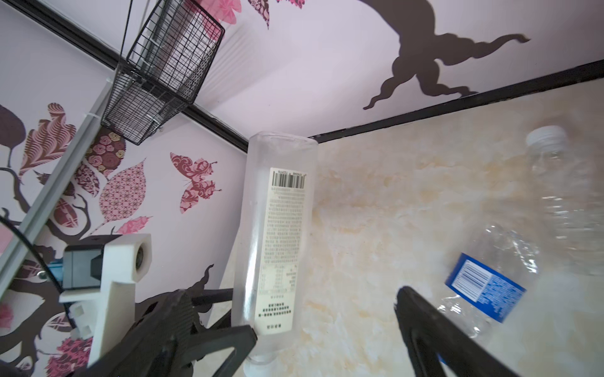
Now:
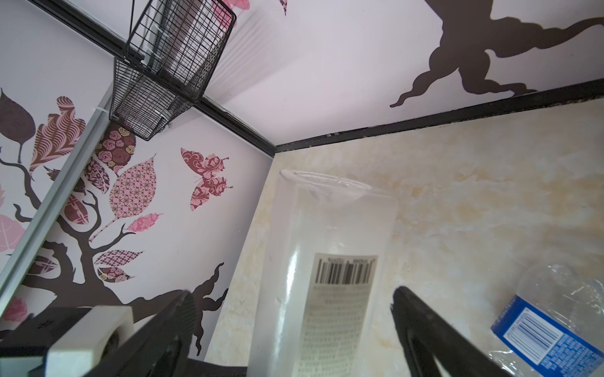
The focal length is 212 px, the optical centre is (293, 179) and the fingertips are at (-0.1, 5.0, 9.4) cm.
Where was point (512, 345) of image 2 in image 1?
[458, 290]
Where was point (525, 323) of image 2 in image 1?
[466, 272]
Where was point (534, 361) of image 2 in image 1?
[473, 299]
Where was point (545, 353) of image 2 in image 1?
[481, 292]
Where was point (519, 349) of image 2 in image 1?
[462, 292]
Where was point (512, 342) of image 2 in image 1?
[457, 288]
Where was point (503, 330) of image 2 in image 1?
[452, 280]
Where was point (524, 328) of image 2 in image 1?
[466, 275]
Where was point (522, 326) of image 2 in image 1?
[465, 274]
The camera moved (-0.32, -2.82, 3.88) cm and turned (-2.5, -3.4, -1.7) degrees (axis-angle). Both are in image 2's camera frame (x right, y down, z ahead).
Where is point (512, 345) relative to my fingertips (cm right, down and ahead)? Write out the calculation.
Same point in image 1: (458, 290)
Lens distortion: small
With the camera's turn undone = (458, 290) rotated by (2.5, 3.4, 1.7) degrees = (472, 289)
Disparity in y = 289 − 345 = -56 px
Pixels from centre = 289 − 179 = 110 px
Depth = (focal length × move down − pixels from centre × move ahead) / disparity = (212 × (-2.82) − 110 × 3.88) / (-56) = (-597.84 − 426.8) / (-56) = -1024.64 / (-56) = 18.3 cm
Right of the camera ≈ 19.0 cm
Down from the camera ≈ 13.5 cm
From the fingertips = (right, down, depth) − fingertips = (19.0, 13.5, 18.3) − (-0.1, 5.0, 9.4) = (19.1, 8.5, 8.9) cm
Would closing now pinch that exact spot? no
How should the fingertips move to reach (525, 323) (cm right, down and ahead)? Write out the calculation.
Same point in image 1: (466, 272)
Lens distortion: small
With the camera's turn undone = (466, 272) rotated by (2.5, 3.4, 1.7) degrees = (482, 271)
Disparity in y = 271 − 323 = -52 px
Pixels from centre = 271 − 179 = 92 px
Depth = (focal length × move down − pixels from centre × move ahead) / disparity = (212 × (-2.82) − 92 × 3.88) / (-52) = (-597.84 − 356.96) / (-52) = -954.8 / (-52) = 18.4 cm
Right of the camera ≈ 20.2 cm
Down from the camera ≈ 11.8 cm
From the fingertips = (right, down, depth) − fingertips = (20.2, 11.8, 18.4) − (-0.1, 5.0, 9.4) = (20.3, 6.8, 9.0) cm
Would closing now pinch that exact spot? no
